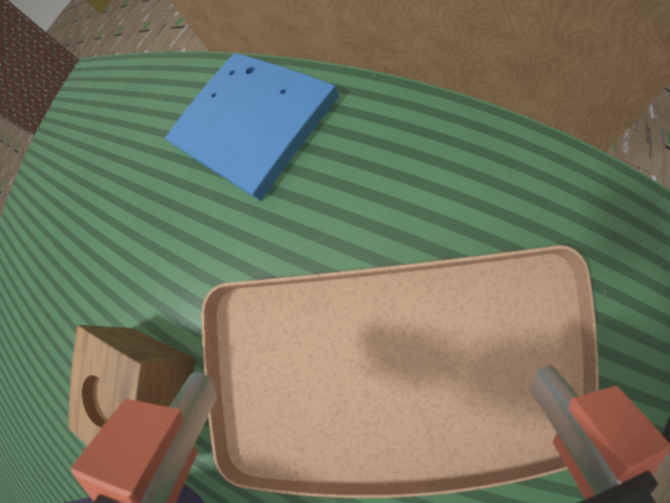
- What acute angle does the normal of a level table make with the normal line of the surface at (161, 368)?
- 90°.
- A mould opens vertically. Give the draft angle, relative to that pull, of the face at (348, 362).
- 90°.
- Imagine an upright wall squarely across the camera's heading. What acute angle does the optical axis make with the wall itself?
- 17°.
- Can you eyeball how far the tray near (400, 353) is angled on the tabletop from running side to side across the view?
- 4°.
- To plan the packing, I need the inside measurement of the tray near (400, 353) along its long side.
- 0.199m.
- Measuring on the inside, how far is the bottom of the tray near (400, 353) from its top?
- 0.013m.
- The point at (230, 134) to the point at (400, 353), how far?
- 0.161m.
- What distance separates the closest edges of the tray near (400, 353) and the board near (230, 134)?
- 0.049m.
